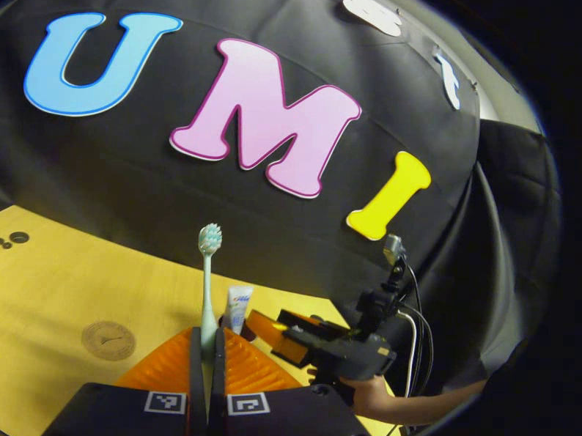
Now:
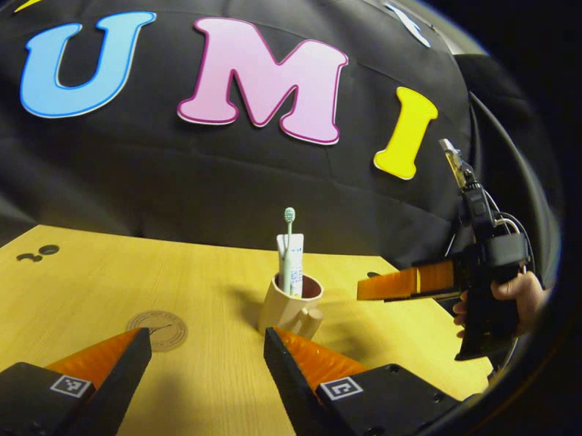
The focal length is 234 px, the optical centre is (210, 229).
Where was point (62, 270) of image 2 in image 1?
[30, 263]
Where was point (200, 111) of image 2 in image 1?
[192, 142]
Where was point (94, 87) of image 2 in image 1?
[97, 91]
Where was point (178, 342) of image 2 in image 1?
[125, 355]
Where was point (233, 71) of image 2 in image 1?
[237, 106]
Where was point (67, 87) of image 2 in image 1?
[70, 84]
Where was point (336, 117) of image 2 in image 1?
[324, 173]
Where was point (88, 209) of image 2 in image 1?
[64, 206]
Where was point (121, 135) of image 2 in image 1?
[111, 146]
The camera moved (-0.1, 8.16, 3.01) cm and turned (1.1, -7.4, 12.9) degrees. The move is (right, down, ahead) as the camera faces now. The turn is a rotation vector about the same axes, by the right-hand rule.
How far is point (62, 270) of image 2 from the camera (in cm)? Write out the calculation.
Same point in image 1: (30, 263)
Lens distortion: too large to triangulate
Estimated depth ≈ 40.8 cm
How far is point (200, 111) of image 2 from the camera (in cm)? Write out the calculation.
Same point in image 1: (192, 142)
Lens distortion: too large to triangulate
Estimated depth ≈ 41.1 cm
